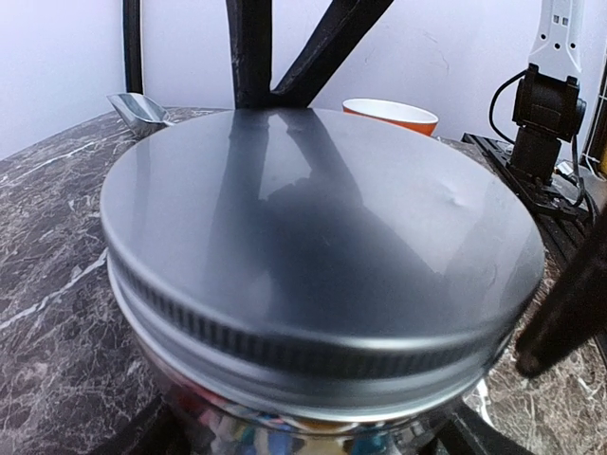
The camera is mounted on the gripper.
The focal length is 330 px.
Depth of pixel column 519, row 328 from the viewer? Roughly 15.3 centimetres.
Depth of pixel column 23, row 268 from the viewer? Roughly 17.1 centimetres.
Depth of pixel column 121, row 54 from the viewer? Roughly 59.6 centimetres.
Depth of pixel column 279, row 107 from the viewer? Roughly 9.1 centimetres.
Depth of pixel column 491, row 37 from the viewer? Roughly 43.7 centimetres.
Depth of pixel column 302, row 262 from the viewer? Roughly 3.6 centimetres.
